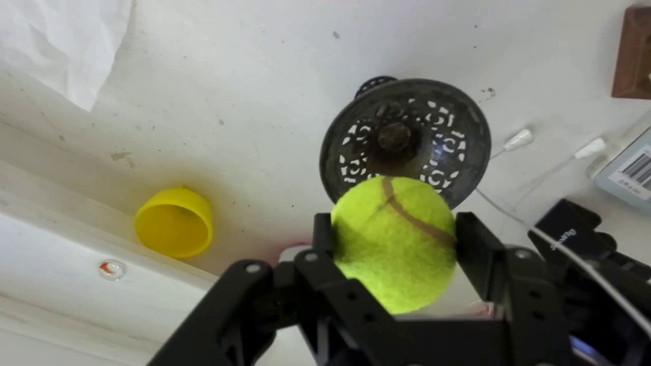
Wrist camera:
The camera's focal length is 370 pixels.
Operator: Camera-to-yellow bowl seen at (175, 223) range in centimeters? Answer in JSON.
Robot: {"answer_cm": 31.6}
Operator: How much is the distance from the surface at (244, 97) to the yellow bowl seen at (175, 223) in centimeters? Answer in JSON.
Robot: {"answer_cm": 12.7}
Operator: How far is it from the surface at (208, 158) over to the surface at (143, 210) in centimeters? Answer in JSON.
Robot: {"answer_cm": 6.2}
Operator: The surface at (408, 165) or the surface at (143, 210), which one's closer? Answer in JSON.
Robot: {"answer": "surface at (408, 165)"}
